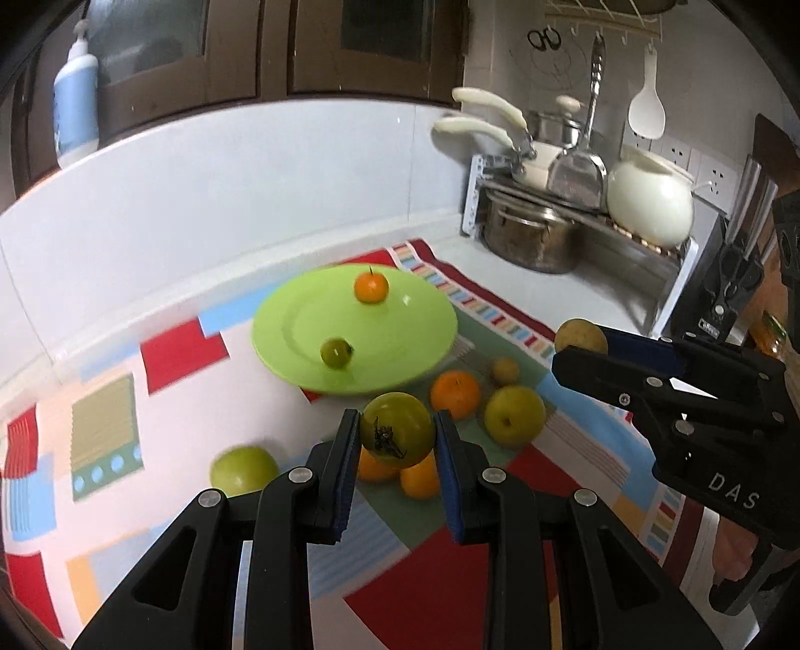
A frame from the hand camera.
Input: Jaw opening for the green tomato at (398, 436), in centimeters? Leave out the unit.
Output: 2.8
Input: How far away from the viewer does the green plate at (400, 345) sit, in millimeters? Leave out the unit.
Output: 314
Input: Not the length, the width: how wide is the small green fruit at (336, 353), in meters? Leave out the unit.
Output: 0.029
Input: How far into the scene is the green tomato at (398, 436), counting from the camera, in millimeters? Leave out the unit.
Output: 106
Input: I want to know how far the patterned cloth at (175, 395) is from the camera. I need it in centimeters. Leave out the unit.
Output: 24.8
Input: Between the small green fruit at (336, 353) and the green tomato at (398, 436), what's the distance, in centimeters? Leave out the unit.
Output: 17.6
